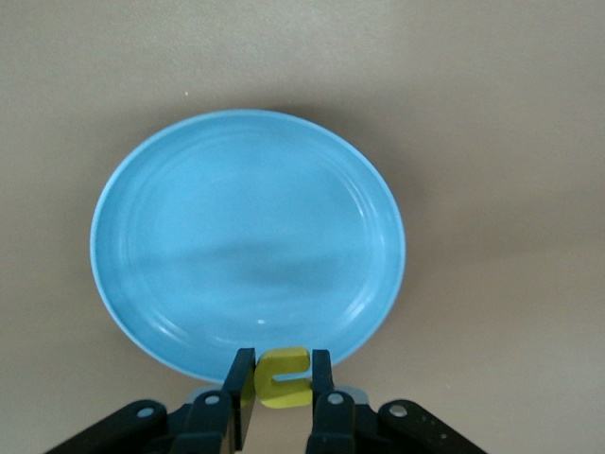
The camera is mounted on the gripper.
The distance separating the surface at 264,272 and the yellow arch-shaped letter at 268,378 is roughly 12 cm.
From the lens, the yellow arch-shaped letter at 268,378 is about 14 cm away.
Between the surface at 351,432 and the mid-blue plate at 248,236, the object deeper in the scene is the mid-blue plate at 248,236.
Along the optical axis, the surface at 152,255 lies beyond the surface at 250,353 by 9 cm.
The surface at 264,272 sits 26 cm from the camera.
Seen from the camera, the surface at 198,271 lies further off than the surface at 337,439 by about 16 cm.
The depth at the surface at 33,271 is 24 cm.
